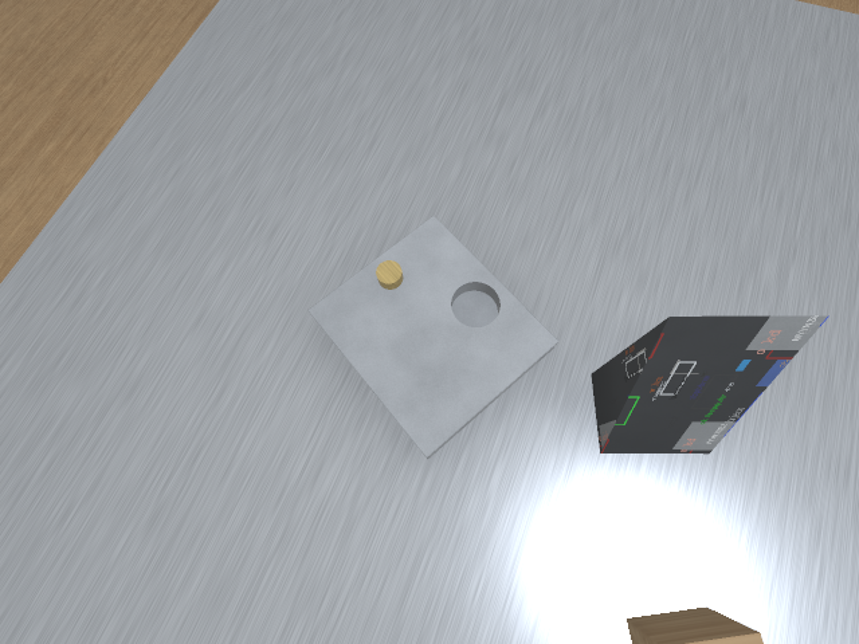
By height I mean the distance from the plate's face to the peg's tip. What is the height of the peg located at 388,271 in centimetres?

Roughly 0.8 cm

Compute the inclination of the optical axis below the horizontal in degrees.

Roughly 71 degrees

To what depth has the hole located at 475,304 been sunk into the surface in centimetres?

Roughly 1.3 cm

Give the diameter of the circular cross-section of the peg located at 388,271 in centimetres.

Roughly 1.5 cm

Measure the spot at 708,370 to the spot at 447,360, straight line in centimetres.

Roughly 12.3 cm

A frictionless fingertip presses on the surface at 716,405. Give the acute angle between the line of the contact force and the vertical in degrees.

Roughly 66 degrees

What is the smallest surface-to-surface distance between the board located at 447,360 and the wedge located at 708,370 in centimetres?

Roughly 2.6 cm

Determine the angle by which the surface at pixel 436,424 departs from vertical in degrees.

Roughly 90 degrees

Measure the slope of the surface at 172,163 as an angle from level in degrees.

Roughly 0 degrees

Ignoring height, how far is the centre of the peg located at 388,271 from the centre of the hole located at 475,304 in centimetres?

Roughly 5.3 cm

